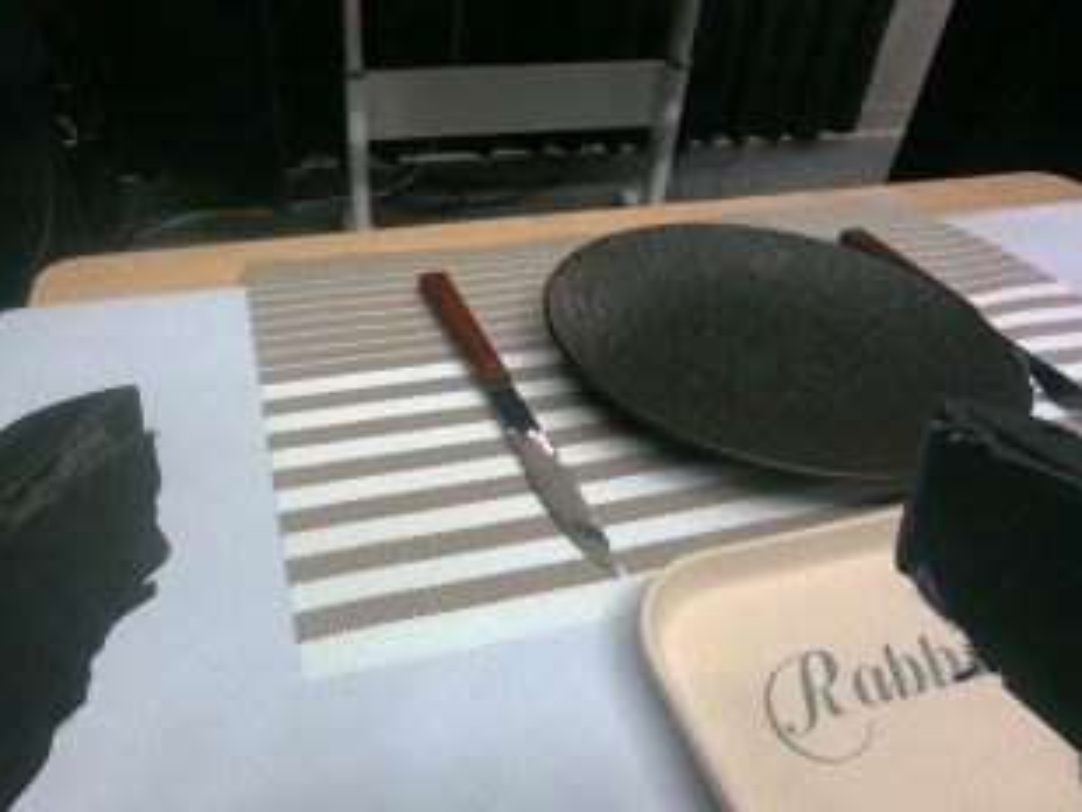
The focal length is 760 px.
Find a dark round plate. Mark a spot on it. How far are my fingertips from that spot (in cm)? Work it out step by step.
Where the fingertips would meet: pixel (520, 443), depth ~ 11.4 cm
Dark round plate: pixel (761, 341), depth ~ 36.0 cm
Ahead = object depth - fingertip depth = 36.0 - 11.4 = 24.6 cm
Right of the fingertips ~ 13.6 cm
Down from the fingertips ~ -3.2 cm
Straight-line distance = sqrt(ahead**2 + right**2 + down**2) = sqrt(24.6**2 + 13.6**2 + (-3.2)**2) = 28.3 cm
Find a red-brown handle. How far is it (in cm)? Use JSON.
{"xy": [435, 288], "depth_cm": 39.1}
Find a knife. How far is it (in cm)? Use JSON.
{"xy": [551, 474], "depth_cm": 29.1}
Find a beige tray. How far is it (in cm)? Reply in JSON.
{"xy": [793, 628], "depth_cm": 23.7}
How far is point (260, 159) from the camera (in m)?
1.637
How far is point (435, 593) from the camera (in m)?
0.248
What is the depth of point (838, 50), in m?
2.346
